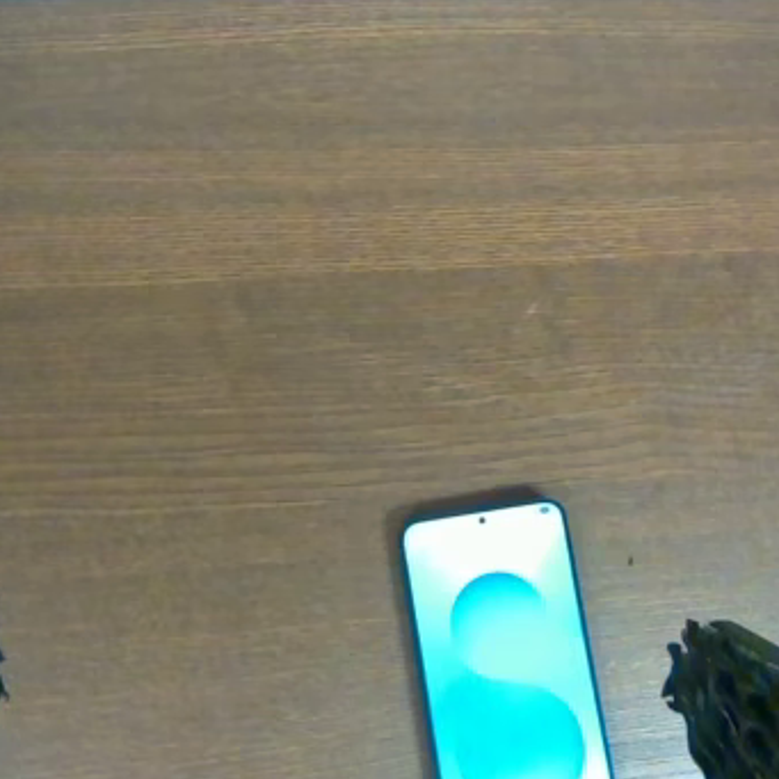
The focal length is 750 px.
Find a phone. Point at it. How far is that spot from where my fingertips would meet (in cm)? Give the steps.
Where the fingertips would meet: at (343, 654), depth ≈ 9.5 cm
Phone: at (519, 743), depth ≈ 31.4 cm
Ahead = object depth - fingertip depth = 31.4 - 9.5 = 21.9 cm
Right of the fingertips ≈ 7.3 cm
Down from the fingertips ≈ 11.6 cm
Total distance = √(ahead² + right² + down²) = √(21.9² + 7.3² + 11.6²) = 25.8 cm
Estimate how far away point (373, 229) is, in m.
0.356
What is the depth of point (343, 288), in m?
0.350
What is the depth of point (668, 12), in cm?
38.9
